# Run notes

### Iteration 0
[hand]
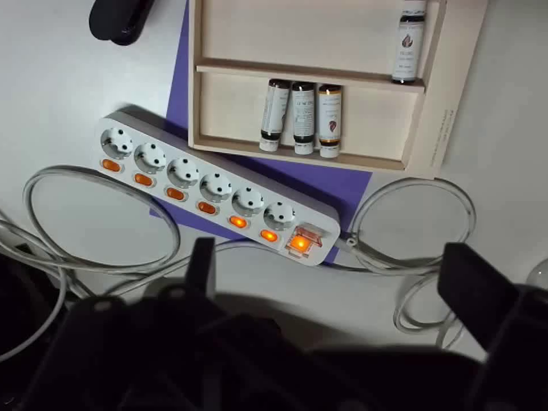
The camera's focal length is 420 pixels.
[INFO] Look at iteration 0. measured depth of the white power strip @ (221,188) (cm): 50.8
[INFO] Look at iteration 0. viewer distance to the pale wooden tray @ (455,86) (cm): 44.5

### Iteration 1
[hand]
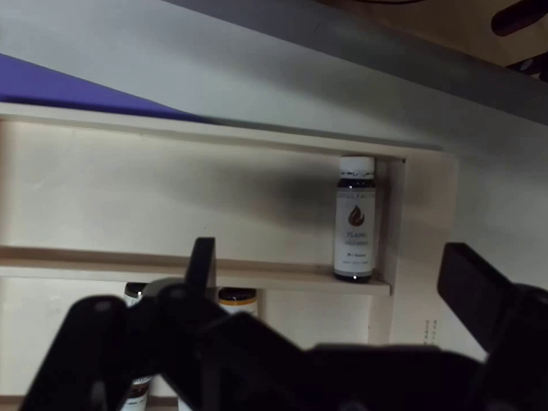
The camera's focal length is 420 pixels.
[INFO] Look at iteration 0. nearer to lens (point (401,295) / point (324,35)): point (324,35)
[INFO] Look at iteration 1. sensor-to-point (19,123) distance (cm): 23.2
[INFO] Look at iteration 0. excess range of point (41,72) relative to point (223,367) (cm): 38.9
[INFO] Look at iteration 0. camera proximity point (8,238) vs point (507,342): point (507,342)
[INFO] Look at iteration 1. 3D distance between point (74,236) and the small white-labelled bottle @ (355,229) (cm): 17.4
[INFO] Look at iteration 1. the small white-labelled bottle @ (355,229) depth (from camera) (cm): 27.1
